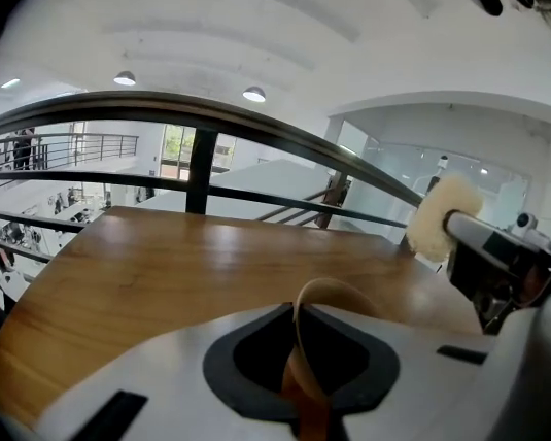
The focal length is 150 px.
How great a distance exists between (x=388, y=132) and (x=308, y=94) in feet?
7.340

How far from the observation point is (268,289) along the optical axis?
0.223 metres

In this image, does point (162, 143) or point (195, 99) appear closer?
point (195, 99)

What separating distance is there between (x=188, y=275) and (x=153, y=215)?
8.30 inches

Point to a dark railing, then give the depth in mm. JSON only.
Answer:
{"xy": [276, 129], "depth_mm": 411}

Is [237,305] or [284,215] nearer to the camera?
[237,305]

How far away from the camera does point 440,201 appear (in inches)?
4.05

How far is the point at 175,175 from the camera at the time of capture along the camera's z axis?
7.447 metres

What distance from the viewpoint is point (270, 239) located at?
14.37 inches

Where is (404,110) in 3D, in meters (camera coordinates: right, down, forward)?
(2.176, -1.988, 1.884)

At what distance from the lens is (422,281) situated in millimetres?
340

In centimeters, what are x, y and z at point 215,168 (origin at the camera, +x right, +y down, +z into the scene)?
(-304.8, -263.5, 764.2)

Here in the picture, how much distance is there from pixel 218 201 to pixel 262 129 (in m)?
1.622

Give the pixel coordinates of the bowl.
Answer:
(323, 299)

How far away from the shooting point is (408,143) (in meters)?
2.798

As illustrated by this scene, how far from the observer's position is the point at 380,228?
351.7 cm

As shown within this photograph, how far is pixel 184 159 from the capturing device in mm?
7192

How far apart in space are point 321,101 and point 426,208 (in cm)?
381.6

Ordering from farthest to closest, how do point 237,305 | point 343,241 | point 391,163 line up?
point 391,163
point 343,241
point 237,305
